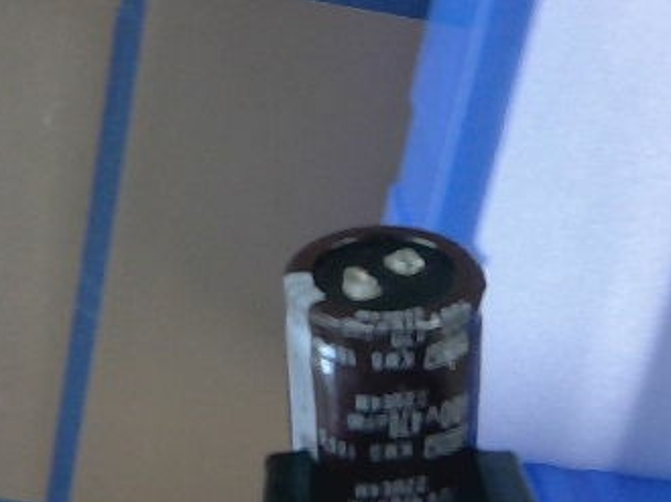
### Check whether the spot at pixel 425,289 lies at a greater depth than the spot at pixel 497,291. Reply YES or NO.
NO

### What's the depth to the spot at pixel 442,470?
148 mm

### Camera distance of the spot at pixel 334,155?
356 mm

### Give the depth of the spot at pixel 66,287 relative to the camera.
374 mm

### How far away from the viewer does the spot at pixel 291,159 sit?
356 mm

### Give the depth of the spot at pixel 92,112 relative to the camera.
344 mm

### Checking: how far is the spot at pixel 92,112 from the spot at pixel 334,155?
92 mm

